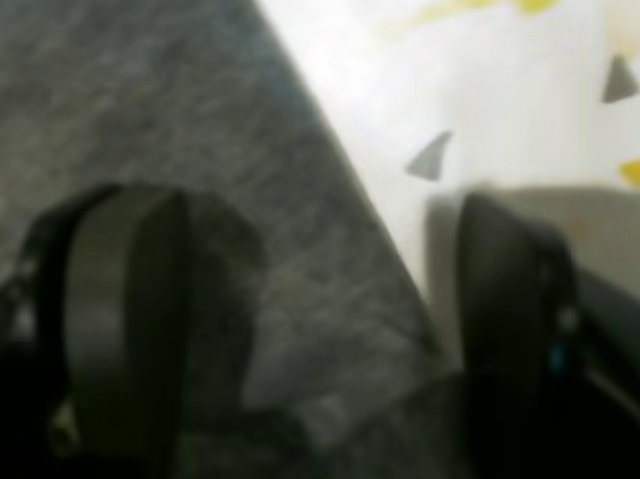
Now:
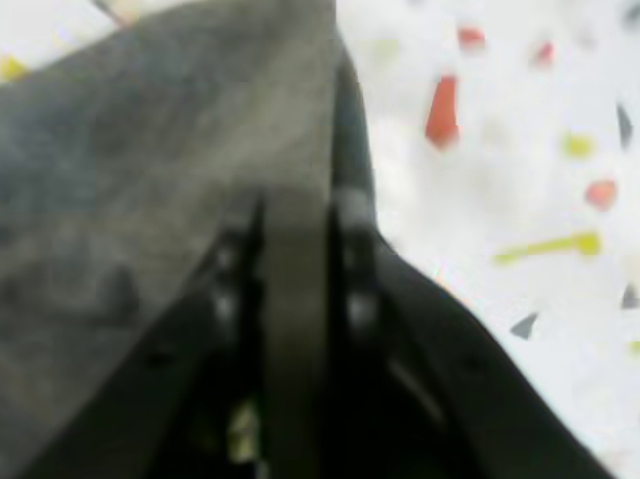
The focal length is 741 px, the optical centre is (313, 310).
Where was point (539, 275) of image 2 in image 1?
[445, 60]
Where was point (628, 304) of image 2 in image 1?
[615, 92]
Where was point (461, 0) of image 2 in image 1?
out of view
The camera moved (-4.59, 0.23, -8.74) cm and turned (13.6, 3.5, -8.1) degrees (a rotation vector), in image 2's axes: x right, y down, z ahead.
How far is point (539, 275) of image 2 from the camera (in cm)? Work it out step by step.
Same point in image 1: (445, 60)
Lens distortion: small
With the camera's turn undone = (445, 60) rotated by (-13.6, -3.5, 8.1) degrees = (414, 262)
Disparity in x = 414 - 539 = -125 px
Pixels from centre = 414 - 313 = 101 px
Depth = (focal length × move right - pixels from centre × move ahead) / disparity = (741 × (-4.59) - 101 × (-8.74)) / (-125) = (-3401.19 - (-882.74)) / (-125) = -2518.45 / (-125) = 20.1 cm
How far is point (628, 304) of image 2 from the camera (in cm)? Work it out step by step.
Same point in image 1: (615, 92)
Lens distortion: small
With the camera's turn undone = (615, 92) rotated by (-13.6, -3.5, 8.1) degrees = (568, 315)
Disparity in x = 568 - 628 = -60 px
Pixels from centre = 568 - 313 = 255 px
Depth = (focal length × move right - pixels from centre × move ahead) / disparity = (741 × (-4.59) - 255 × (-8.74)) / (-60) = (-3401.19 - (-2228.7)) / (-60) = -1172.49 / (-60) = 19.5 cm
